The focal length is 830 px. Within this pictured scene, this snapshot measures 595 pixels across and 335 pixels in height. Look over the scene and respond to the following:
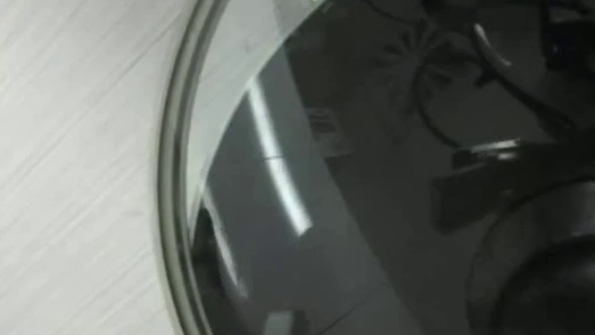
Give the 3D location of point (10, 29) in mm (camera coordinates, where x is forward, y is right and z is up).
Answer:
(383, -123, 59)

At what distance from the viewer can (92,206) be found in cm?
39.6

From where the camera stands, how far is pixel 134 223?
0.392 meters

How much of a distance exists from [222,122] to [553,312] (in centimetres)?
11.4

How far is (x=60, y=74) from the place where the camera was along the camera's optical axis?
381mm

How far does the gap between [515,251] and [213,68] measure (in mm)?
103

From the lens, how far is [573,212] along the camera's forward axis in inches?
6.69

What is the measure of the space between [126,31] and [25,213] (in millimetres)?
108

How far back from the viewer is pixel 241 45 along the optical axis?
0.232 m

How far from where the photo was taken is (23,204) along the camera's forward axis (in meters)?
0.409

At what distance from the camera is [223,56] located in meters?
0.233

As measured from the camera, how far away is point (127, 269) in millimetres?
401

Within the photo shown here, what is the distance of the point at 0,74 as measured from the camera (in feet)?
1.286

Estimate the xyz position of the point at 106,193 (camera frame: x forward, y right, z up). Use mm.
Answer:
(392, -86, -12)

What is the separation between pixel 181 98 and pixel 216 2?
0.028 m

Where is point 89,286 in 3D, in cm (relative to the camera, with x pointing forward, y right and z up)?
(41.2, -10.0, -5.8)
